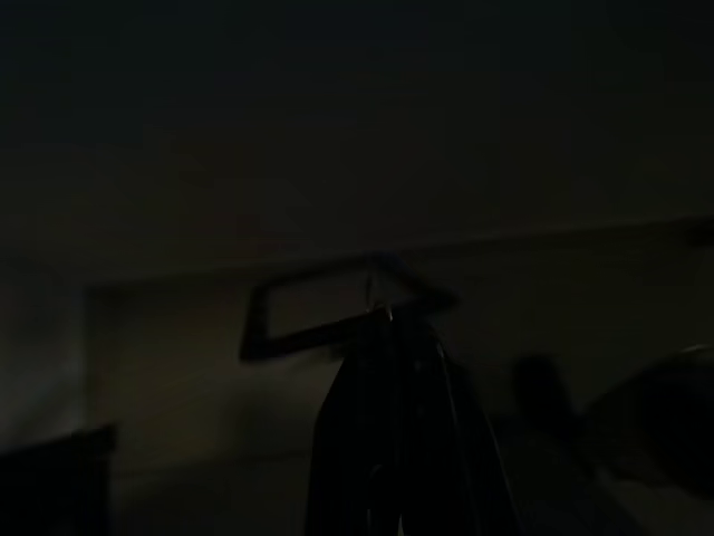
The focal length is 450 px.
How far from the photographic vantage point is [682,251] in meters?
0.801

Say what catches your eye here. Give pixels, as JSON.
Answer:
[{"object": "dim floor", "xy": [167, 391]}]

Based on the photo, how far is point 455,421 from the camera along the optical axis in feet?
0.233
